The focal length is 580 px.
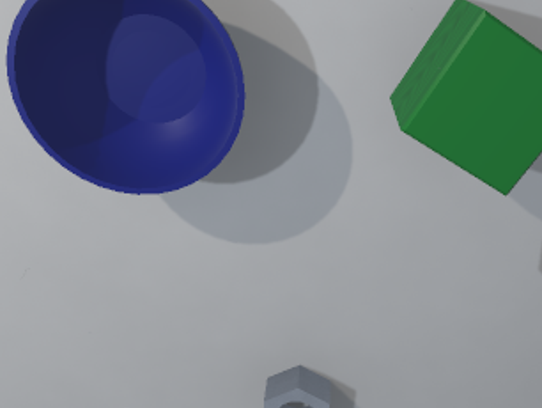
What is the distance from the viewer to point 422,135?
0.23 m

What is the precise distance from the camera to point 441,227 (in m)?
0.31

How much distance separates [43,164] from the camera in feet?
1.03

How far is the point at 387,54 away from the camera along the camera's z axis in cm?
27.2

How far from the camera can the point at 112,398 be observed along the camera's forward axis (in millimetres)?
377
